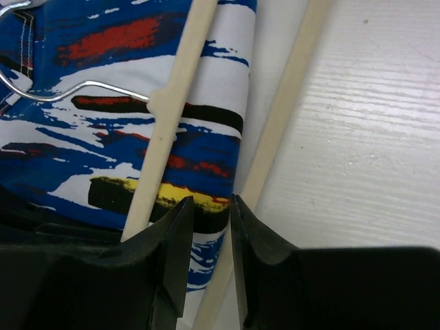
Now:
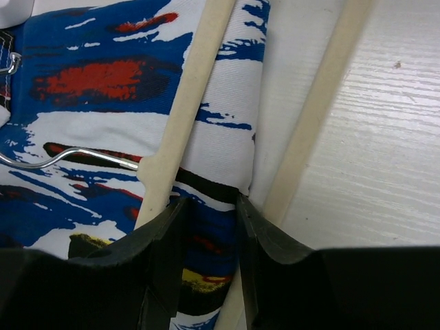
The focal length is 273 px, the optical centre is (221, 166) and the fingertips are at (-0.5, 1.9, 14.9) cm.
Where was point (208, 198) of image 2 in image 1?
[214, 125]
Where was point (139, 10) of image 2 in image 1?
out of view
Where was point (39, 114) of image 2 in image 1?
[62, 77]
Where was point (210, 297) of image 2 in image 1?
[218, 217]
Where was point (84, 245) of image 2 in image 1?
[104, 184]
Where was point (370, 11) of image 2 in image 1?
out of view
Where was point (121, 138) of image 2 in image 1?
[138, 81]
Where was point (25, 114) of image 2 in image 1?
[48, 80]
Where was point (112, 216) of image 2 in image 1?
[127, 158]
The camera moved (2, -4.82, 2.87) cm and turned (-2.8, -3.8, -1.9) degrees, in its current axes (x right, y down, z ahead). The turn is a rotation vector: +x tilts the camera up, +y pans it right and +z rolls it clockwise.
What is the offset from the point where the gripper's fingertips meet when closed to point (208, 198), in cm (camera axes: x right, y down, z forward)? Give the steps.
Match in image 1: (214, 125)
Lens distortion: small
Without the rotation = (214, 125) rotated by (2.8, 3.8, 1.9) degrees = (234, 111)
Disparity in y = 111 - 198 = -87 px
Pixels from centre = 111 - 166 = -55 px
Depth = (focal length * move down - pixels from centre * move ahead) / disparity = (273 * (-4.82) - (-55) * 2.87) / (-87) = (-1315.86 - (-157.85)) / (-87) = -1158.01 / (-87) = 13.3 cm
Right of the camera = (x - centre x) * depth / focal length = (208 - 221) * 13.3 / 273 = -0.6 cm
Down from the camera = (y - centre y) * depth / focal length = (198 - 166) * 13.3 / 273 = 1.6 cm
From the fingertips = (right, down, depth) - fingertips = (-0.6, 1.6, 13.3) - (-0.5, 1.9, 14.9) = (-0.1, -0.3, -1.6) cm
Between the fingers? maybe
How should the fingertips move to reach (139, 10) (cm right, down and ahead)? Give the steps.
Match in image 1: out of view, so can't triangulate
Depth by eye ~ 13.8 cm
Right of the camera = (x - centre x) * depth / focal length = (139 - 221) * 13.8 / 273 = -4.1 cm
Down from the camera = (y - centre y) * depth / focal length = (10 - 166) * 13.8 / 273 = -7.9 cm
From the fingertips = (right, down, depth) - fingertips = (-4.1, -7.9, 13.8) - (-0.5, 1.9, 14.9) = (-3.6, -9.8, -1.1) cm
Between the fingers? no
